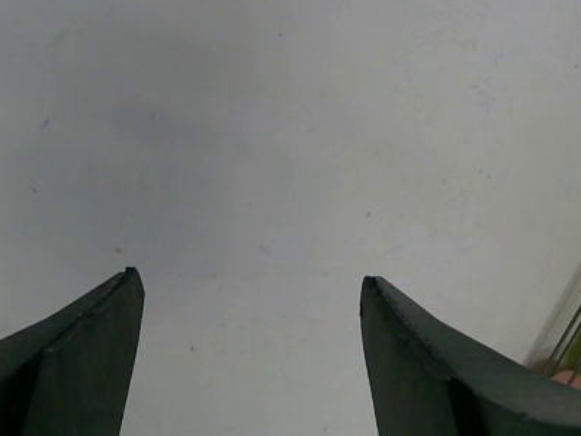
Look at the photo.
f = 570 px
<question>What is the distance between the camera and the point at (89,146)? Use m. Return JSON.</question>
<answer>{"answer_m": 0.277}</answer>
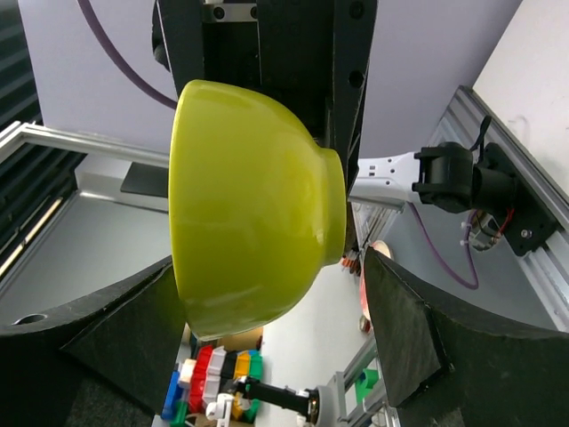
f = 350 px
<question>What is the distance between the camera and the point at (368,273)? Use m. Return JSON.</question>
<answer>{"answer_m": 0.138}</answer>
